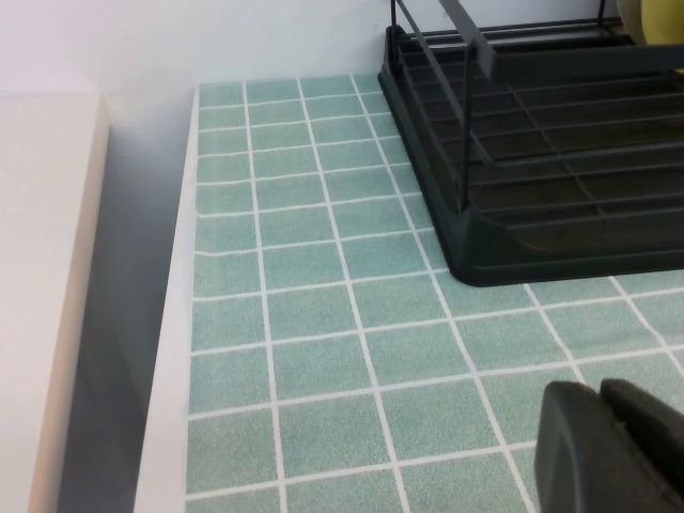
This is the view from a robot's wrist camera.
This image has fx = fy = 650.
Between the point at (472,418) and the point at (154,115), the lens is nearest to the point at (472,418).
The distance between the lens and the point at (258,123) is 19.0 in.
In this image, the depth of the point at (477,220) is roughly 13.2 in.
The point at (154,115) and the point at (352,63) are 6.7 in apart.
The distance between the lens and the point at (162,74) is 20.5 in.
